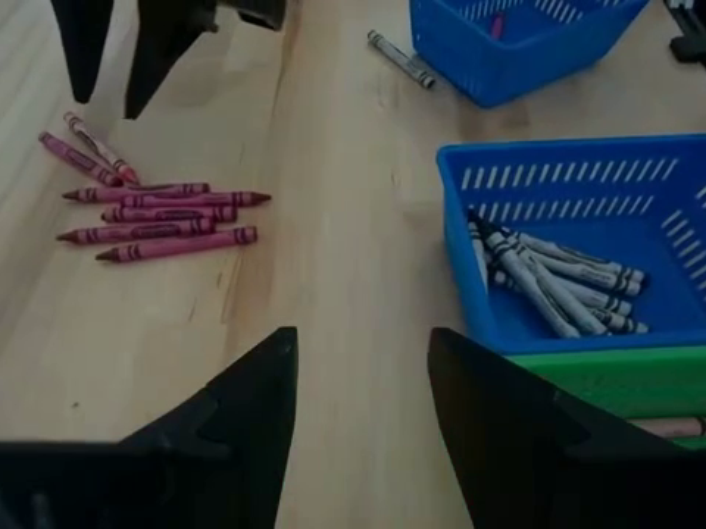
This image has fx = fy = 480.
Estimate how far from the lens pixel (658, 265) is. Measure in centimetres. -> Approx. 27.3 cm.
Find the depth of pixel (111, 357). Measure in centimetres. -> Approx. 23.0 cm.
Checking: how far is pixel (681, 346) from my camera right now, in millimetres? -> Approx. 187 mm.
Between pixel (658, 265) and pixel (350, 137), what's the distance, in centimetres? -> Approx. 20.0 cm.
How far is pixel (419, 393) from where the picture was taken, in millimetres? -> Approx. 229 mm.
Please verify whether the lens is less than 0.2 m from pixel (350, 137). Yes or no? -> No.
